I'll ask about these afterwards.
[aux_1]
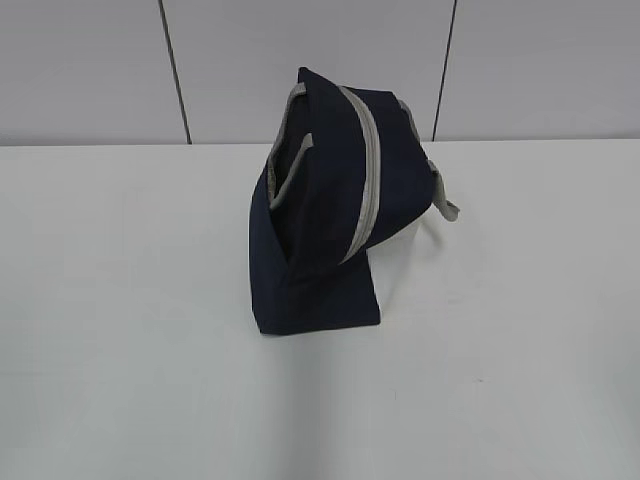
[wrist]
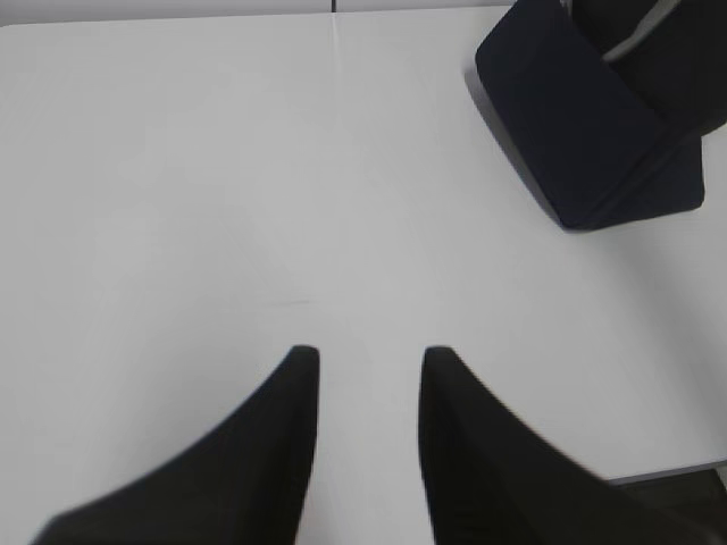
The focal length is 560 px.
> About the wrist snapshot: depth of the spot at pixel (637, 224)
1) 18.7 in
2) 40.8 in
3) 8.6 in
1
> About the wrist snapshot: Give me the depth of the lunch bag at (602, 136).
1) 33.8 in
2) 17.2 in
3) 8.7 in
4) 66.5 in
2
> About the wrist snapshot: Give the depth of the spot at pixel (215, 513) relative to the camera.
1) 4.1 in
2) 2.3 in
2
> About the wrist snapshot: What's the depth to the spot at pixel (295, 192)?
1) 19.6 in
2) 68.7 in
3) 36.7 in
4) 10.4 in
1
